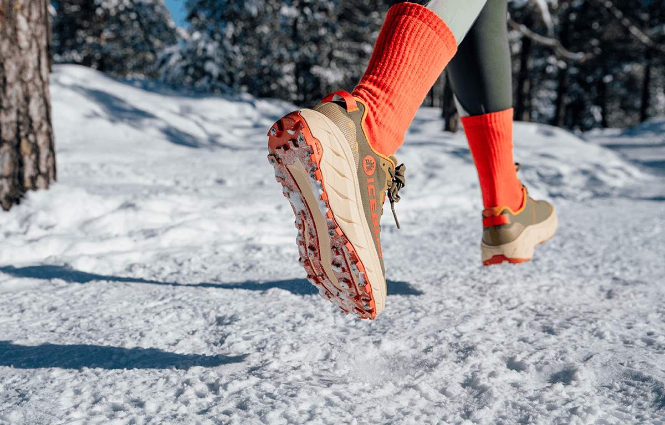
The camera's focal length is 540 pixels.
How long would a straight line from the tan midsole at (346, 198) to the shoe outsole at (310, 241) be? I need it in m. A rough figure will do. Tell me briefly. 0.07 m or so.
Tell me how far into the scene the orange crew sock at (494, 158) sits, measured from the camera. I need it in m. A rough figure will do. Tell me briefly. Somewhere near 0.91 m.
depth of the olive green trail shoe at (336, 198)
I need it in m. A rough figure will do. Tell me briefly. Its depth is about 0.65 m.
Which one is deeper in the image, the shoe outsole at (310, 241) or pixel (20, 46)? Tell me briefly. Probably pixel (20, 46).
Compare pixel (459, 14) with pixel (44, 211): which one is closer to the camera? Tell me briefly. Pixel (459, 14) is closer.
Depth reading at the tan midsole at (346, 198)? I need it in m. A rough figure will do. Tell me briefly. Somewhere near 0.66 m.
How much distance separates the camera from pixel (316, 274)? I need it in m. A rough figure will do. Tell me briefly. I'd estimate 0.68 m.
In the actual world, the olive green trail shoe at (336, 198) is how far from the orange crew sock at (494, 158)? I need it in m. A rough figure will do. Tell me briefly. Best guess: 0.38 m.
